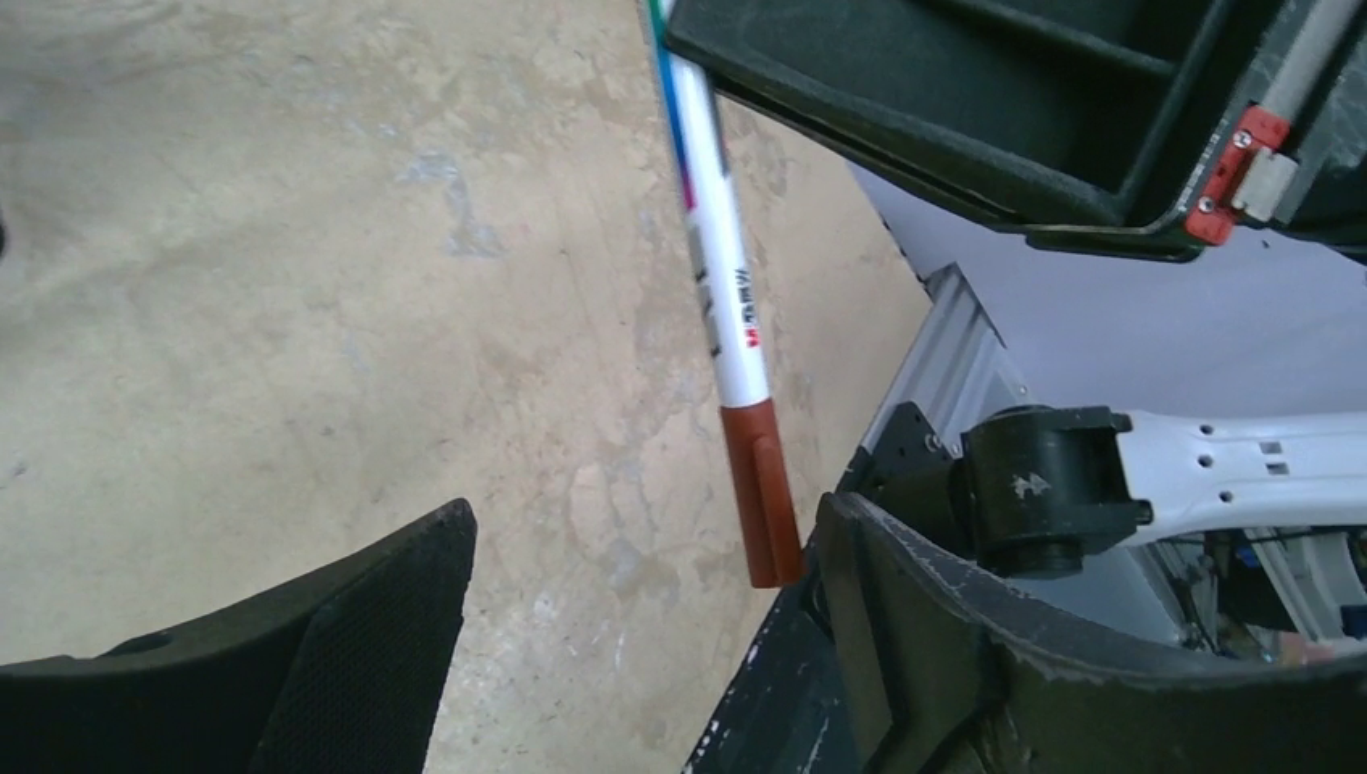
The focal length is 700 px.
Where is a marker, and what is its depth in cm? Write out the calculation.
Pixel: (685, 92)
Edge pixels: (698, 295), (752, 285)
Size in pixels = sqrt((752 - 698)**2 + (295 - 285)**2) = 55 px
Real size ~ 1.0 cm
Depth = focal length * real size / size in pixels = 700 * 1.0 / 55 = 12.7 cm
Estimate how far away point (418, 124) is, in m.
0.321
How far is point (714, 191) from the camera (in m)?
0.121
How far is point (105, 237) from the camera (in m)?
0.229
